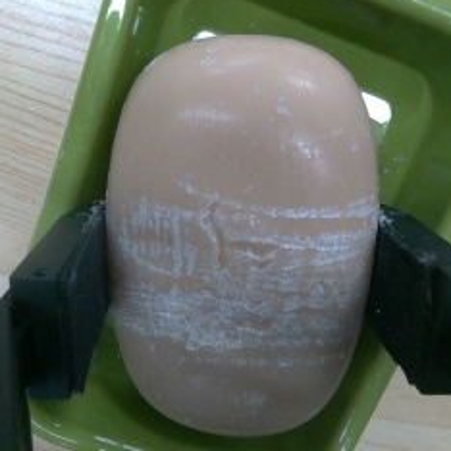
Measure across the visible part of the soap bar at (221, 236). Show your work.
Actual size ≈ 5.2 cm
Edge pixels: (108, 236), (374, 236)
Apparent size = 374 - 108 = 266 px
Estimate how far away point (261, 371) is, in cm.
8.2
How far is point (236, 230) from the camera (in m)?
0.073
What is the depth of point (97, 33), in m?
0.083
